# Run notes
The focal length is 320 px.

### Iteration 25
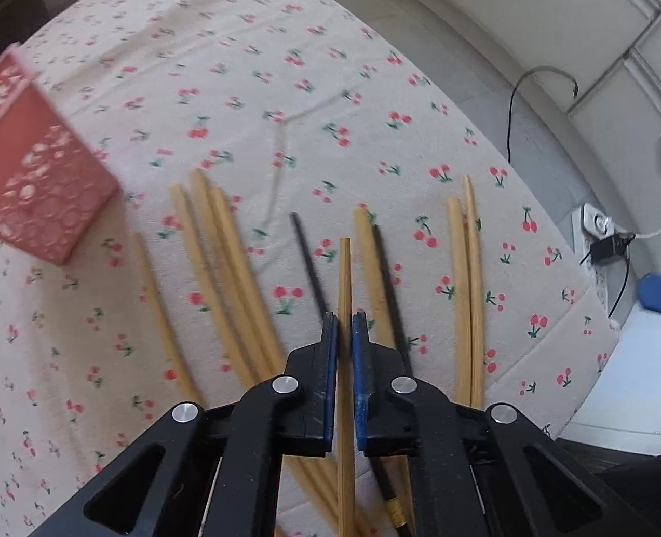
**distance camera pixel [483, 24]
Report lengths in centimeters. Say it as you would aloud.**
Forty-eight centimetres.

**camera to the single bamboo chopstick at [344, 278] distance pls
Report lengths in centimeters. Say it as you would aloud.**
Fifteen centimetres.

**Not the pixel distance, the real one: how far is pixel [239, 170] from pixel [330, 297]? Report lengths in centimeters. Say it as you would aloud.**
Nine centimetres.


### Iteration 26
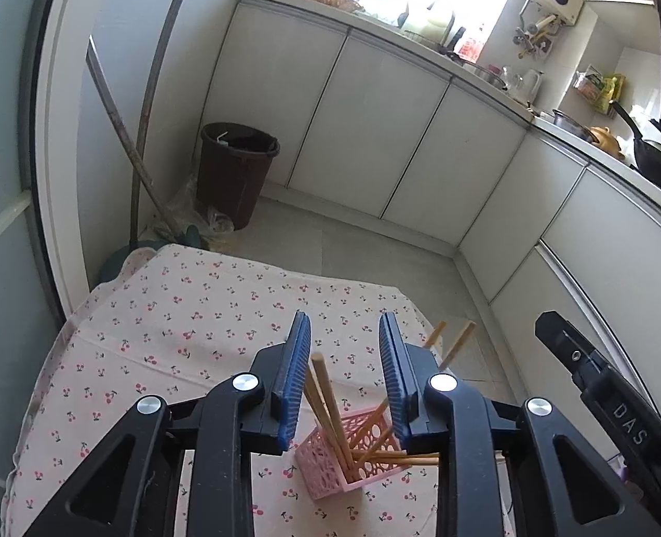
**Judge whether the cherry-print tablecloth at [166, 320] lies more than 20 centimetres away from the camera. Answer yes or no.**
Yes.

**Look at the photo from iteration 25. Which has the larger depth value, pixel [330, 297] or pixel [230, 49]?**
Pixel [230, 49].


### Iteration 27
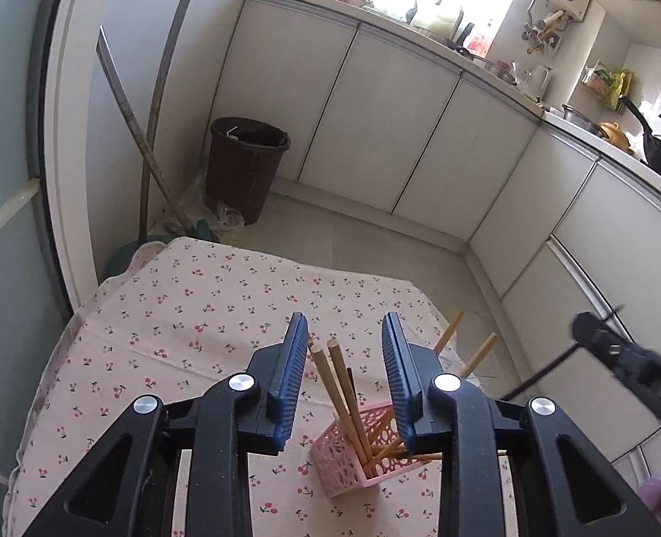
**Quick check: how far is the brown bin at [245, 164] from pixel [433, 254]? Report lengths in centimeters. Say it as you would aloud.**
Eighty-nine centimetres.

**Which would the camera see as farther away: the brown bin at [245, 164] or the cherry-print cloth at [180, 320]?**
The brown bin.

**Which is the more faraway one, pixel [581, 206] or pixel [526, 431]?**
Pixel [581, 206].

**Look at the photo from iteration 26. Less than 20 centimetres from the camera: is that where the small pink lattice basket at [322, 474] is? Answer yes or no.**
No.

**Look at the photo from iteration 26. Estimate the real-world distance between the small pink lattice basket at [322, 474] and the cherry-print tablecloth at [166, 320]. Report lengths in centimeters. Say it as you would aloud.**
Twenty-nine centimetres.

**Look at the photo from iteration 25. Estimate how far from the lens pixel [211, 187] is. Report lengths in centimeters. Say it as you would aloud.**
Seventeen centimetres.

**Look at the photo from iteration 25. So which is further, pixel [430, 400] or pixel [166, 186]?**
Pixel [166, 186].

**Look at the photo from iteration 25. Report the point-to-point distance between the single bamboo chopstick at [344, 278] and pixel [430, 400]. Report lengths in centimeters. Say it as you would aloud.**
Eight centimetres.

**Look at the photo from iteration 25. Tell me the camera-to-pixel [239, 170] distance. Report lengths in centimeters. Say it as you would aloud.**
Seventeen centimetres.

